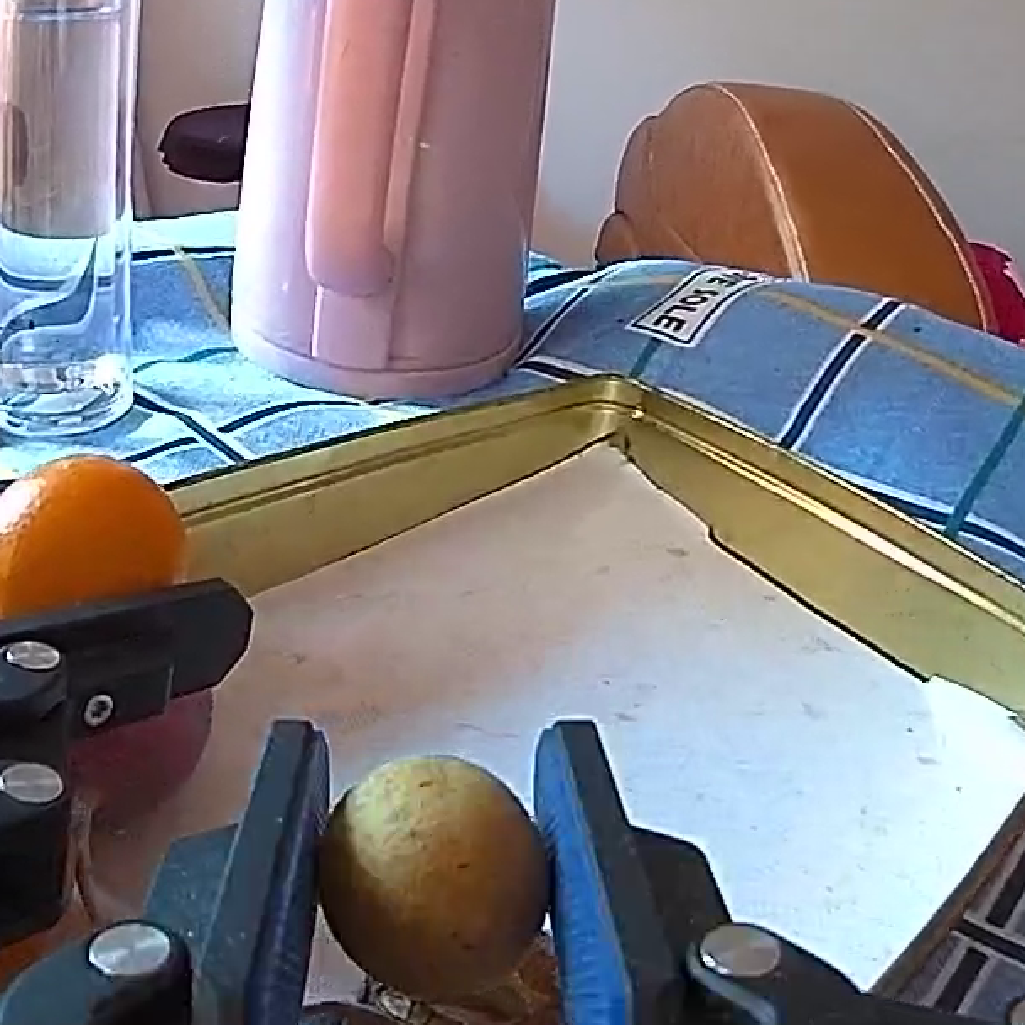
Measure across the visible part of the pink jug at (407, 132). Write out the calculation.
Actual size ≈ 12.4 cm
Edges: (251, 116), (537, 146)
Apparent size = √((537 - 251)² + (146 - 116)²) = 288 px
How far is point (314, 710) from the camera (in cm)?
25.8
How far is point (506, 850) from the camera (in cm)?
10.3
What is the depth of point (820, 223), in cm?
120.1
